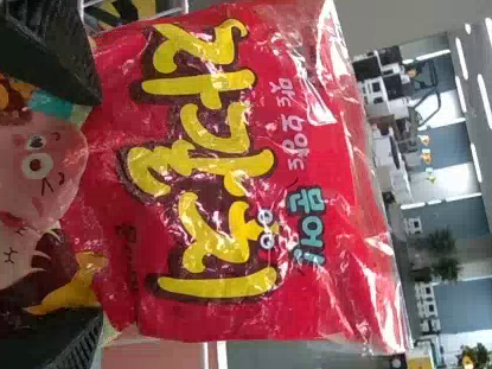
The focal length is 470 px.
What gripper opening do I need for the red bag (millimetres)? Answer in JSON.
=> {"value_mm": 112}
Estimate the camera's range to the red bag. Give it in millimetres. Answer in JSON.
=> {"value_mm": 159}
